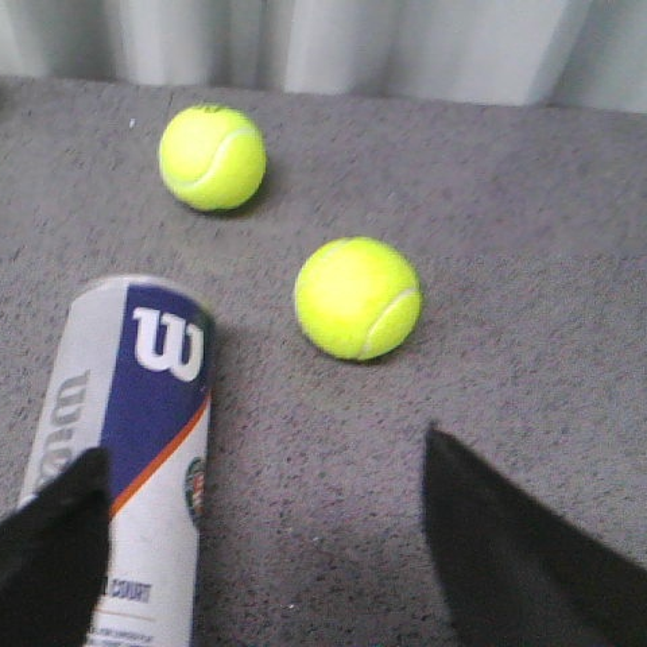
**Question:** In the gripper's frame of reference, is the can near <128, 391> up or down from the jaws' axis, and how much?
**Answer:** down by 0.058 meters

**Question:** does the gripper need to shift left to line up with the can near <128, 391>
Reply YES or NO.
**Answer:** YES

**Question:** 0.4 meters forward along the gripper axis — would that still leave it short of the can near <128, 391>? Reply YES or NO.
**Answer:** NO

